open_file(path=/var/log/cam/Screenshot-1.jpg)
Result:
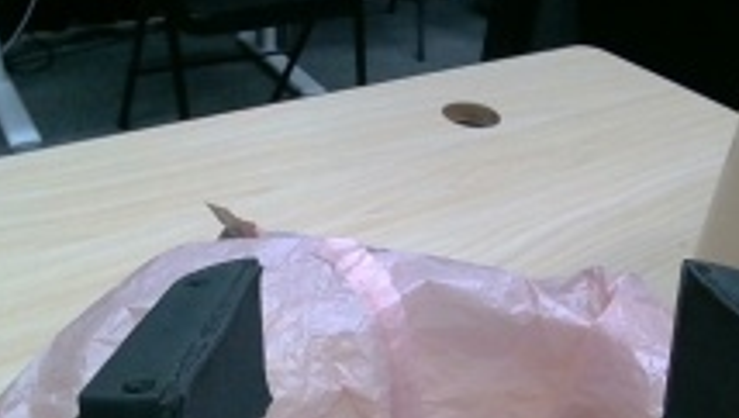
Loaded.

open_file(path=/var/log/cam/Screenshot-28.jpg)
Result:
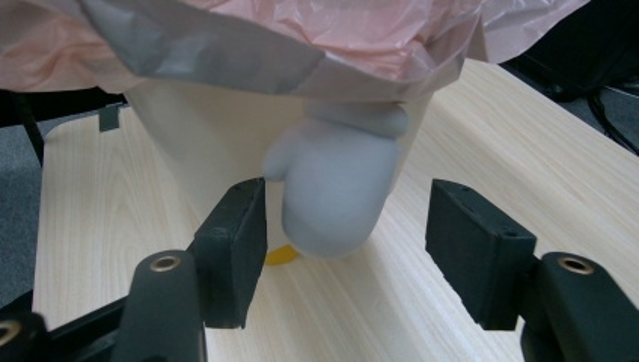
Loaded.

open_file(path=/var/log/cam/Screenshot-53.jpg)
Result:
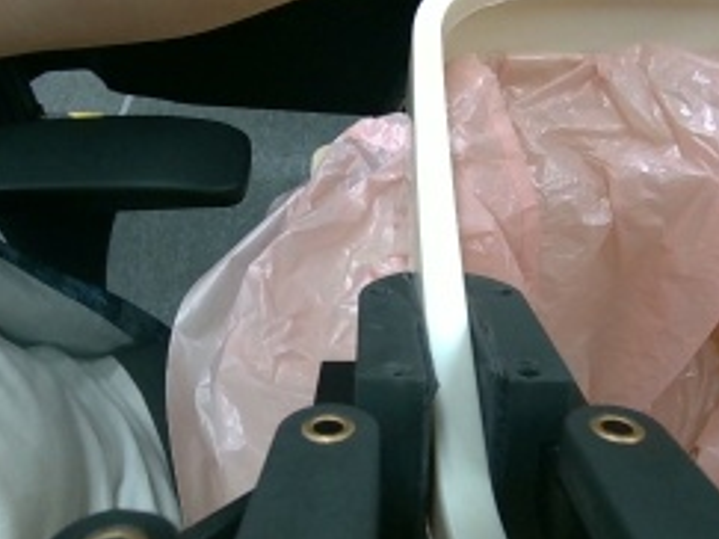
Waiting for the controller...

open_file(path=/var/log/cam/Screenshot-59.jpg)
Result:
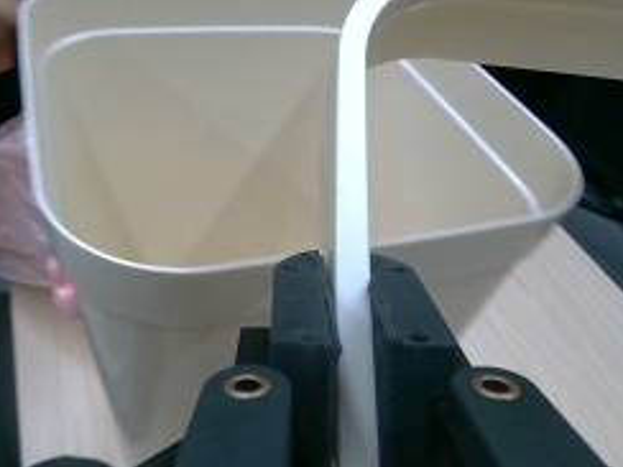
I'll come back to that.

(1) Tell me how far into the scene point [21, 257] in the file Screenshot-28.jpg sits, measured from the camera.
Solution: about 92.3 cm
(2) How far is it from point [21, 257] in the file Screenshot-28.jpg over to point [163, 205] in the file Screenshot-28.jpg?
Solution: about 94.7 cm
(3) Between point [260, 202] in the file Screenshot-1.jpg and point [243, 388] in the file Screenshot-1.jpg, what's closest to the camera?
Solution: point [243, 388] in the file Screenshot-1.jpg
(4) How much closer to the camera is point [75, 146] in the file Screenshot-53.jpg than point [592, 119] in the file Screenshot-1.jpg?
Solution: 17.6 cm
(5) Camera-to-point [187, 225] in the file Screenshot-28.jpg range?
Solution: about 29.7 cm
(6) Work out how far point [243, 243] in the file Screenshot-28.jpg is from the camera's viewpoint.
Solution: about 7.6 cm
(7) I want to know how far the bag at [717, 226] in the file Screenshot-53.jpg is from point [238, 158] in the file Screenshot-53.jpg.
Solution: about 38.8 cm
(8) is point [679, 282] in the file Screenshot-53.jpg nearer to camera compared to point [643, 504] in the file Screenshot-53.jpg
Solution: no
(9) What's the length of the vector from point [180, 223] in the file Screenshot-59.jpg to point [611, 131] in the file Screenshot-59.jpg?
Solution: about 178.8 cm
